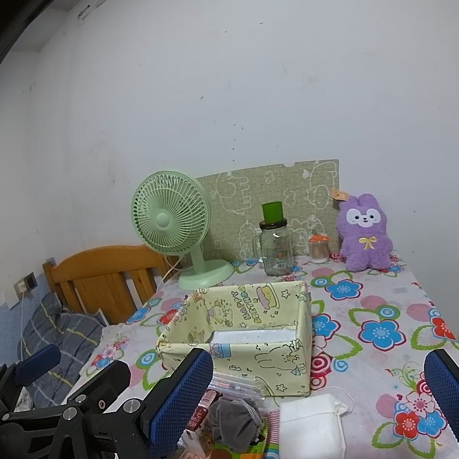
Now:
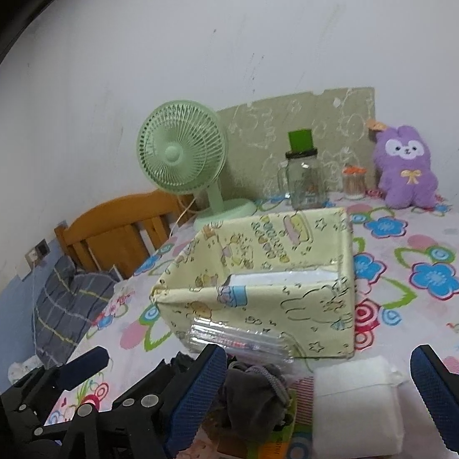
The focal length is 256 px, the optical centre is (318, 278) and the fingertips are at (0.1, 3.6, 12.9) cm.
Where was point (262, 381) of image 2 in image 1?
[242, 408]
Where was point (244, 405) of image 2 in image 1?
[229, 424]
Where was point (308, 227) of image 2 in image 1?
[276, 296]
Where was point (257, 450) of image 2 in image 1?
[239, 458]
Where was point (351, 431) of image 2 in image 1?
[306, 445]
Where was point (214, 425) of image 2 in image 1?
[208, 442]
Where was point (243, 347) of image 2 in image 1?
[227, 387]
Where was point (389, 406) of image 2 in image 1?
[334, 428]
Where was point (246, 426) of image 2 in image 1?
[231, 439]
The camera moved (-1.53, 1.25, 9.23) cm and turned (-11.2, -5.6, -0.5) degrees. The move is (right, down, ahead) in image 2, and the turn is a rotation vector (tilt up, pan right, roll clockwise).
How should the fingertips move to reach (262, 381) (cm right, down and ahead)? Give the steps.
Same point in image 1: (242, 408)
Lens distortion: too large to triangulate
Depth ≈ 17.1 cm
Right of the camera ≈ -4.0 cm
Down from the camera ≈ 7.4 cm
Offset = (right, down, depth) - fingertips = (-4.0, 7.4, 17.1) - (0.1, 3.6, 12.9) = (-4.1, 3.8, 4.2) cm
Between the fingers? no
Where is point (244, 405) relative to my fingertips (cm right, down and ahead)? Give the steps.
Same point in image 1: (229, 424)
Lens distortion: too large to triangulate
Depth ≈ 15.5 cm
Right of the camera ≈ -5.1 cm
Down from the camera ≈ 8.7 cm
Offset = (right, down, depth) - fingertips = (-5.1, 8.7, 15.5) - (0.1, 3.6, 12.9) = (-5.2, 5.1, 2.6) cm
Between the fingers? no
